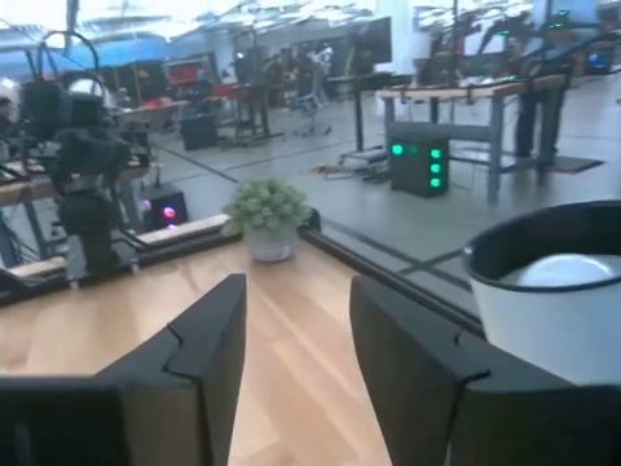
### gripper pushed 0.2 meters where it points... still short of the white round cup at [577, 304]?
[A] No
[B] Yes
A

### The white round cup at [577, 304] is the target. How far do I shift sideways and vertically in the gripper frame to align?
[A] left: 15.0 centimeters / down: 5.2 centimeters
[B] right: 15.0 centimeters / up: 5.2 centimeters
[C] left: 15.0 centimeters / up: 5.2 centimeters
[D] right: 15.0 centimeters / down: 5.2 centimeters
D

